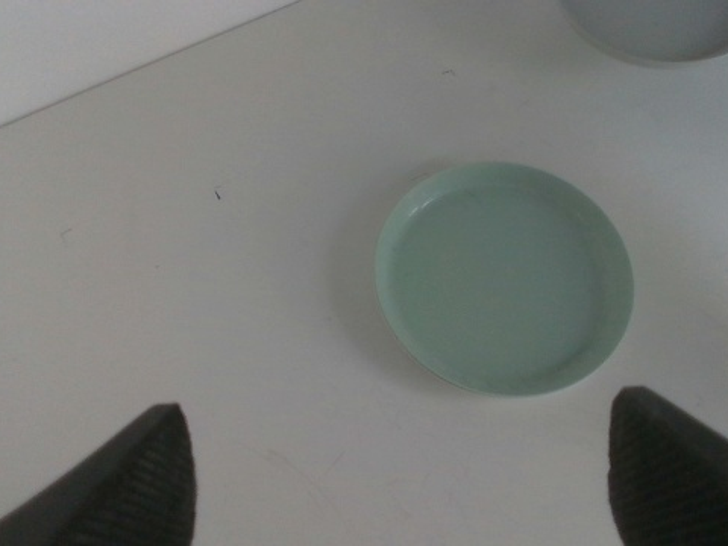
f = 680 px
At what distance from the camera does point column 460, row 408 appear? 47 cm
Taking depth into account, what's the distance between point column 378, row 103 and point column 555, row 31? 19 cm
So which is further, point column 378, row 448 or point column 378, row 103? Point column 378, row 103
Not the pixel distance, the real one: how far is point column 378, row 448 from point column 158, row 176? 28 cm
